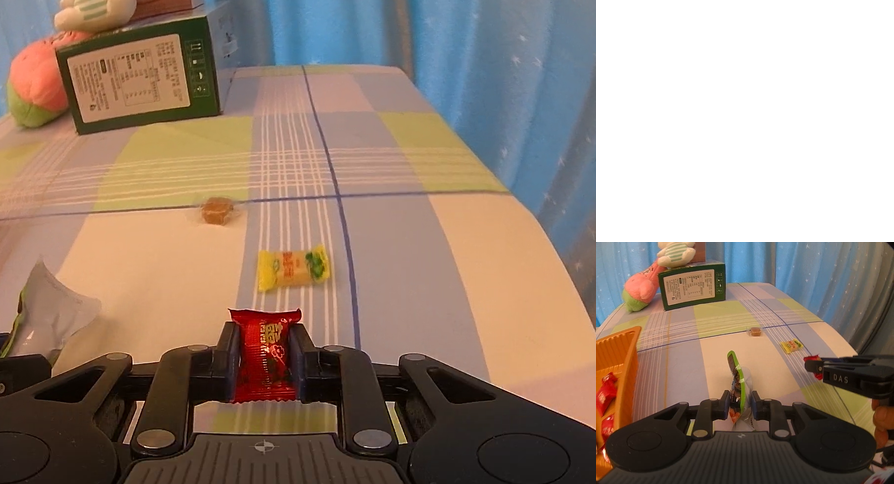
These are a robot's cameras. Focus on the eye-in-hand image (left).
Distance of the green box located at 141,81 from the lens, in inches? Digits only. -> 15
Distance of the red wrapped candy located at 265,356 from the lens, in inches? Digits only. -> 5
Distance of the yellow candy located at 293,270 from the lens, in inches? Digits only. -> 9
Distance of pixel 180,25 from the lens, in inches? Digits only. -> 14
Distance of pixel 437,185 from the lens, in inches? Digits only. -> 12
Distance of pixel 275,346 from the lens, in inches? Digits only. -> 5
